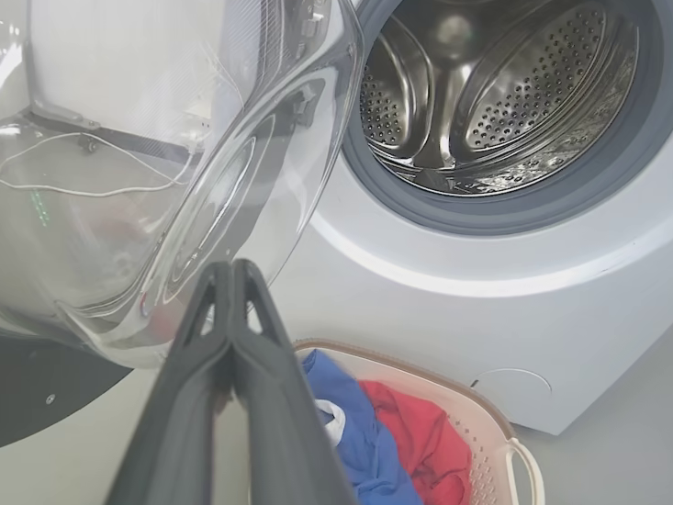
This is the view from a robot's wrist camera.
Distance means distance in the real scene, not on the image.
The spot at pixel (493, 39) and the spot at pixel (399, 472) are 69.3 centimetres apart.
Looking at the spot at pixel (468, 129) and the spot at pixel (399, 472), the camera sits closer to the spot at pixel (399, 472).
In this image, the depth of the spot at pixel (493, 39) is roughly 80.3 centimetres.
